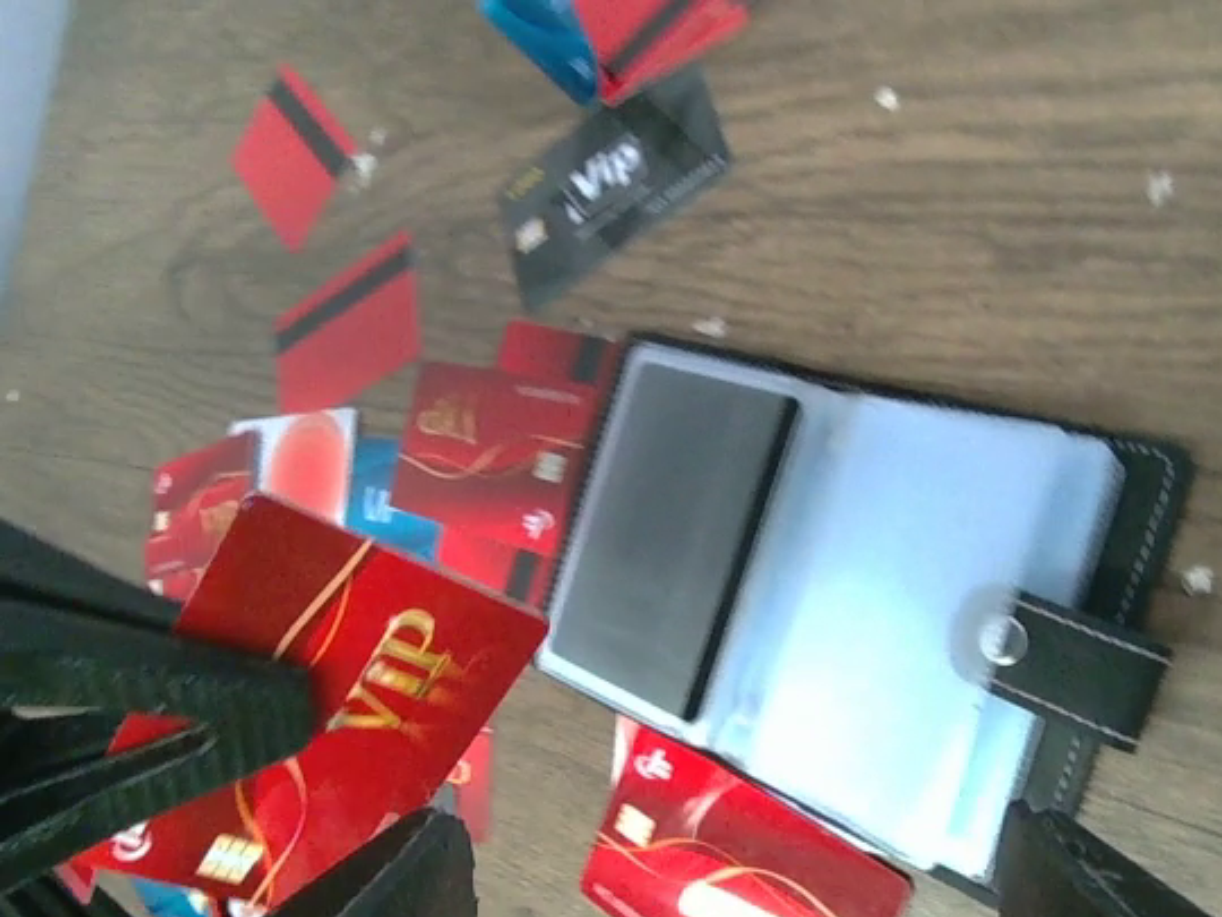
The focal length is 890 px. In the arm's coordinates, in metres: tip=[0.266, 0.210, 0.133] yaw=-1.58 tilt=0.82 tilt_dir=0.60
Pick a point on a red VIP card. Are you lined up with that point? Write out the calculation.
Red VIP card: at (741, 893)
Where the gripper would land, going straight down: (998, 799)
Offset right in the image ~ -0.069 m
Offset up in the image ~ -0.027 m
Image right, in the arm's axes = (cos(yaw), sin(yaw)) = (cos(-1.58), sin(-1.58)) = (-0.009, -1.000)
Image up, in the arm's axes = (-sin(yaw), cos(yaw)) = (1.000, -0.009)
Move = offset right * image right + offset up * image up = -0.069 * (-0.009, -1.000) + (-0.027) * (1.000, -0.009) = (-0.026, 0.069) m
Target = tip + move = (0.266, 0.210) + (-0.026, 0.069) = (0.240, 0.279) m
Length of the move = sqrt((-0.026)**2 + 0.069**2) = 0.074 m
Lined up (within 0.02 m)? 0.074 >= 0.02, so no
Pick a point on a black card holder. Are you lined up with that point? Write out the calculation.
Black card holder: at (1159, 465)
Where the gripper would land, going straight down: (998, 799)
Offset right in the image ~ 0.036 m
Offset up in the image ~ 0.067 m
Image right, in the arm's axes = (cos(yaw), sin(yaw)) = (cos(-1.58), sin(-1.58)) = (-0.009, -1.000)
Image up, in the arm's axes = (-sin(yaw), cos(yaw)) = (1.000, -0.009)
Move = offset right * image right + offset up * image up = 0.036 * (-0.009, -1.000) + 0.067 * (1.000, -0.009) = (0.067, -0.037) m
Target = tip + move = (0.266, 0.210) + (0.067, -0.037) = (0.333, 0.173) m
Length of the move = sqrt(0.067**2 + (-0.037)**2) = 0.077 m
Lined up (within 0.02 m)? 0.077 >= 0.02, so no
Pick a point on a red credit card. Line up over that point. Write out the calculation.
Red credit card: at (415, 655)
Where the gripper would land, going straight down: (998, 799)
Offset right in the image ~ -0.073 m
Offset up in the image ~ 0.026 m
Image right, in the arm's axes = (cos(yaw), sin(yaw)) = (cos(-1.58), sin(-1.58)) = (-0.009, -1.000)
Image up, in the arm's axes = (-sin(yaw), cos(yaw)) = (1.000, -0.009)
Move = offset right * image right + offset up * image up = -0.073 * (-0.009, -1.000) + 0.026 * (1.000, -0.009) = (0.027, 0.073) m
Target = tip + move = (0.266, 0.210) + (0.027, 0.073) = (0.293, 0.283) m
Length of the move = sqrt(0.027**2 + 0.073**2) = 0.078 m
Lined up before moving (within 0.02 m)? 0.078 >= 0.02, so no
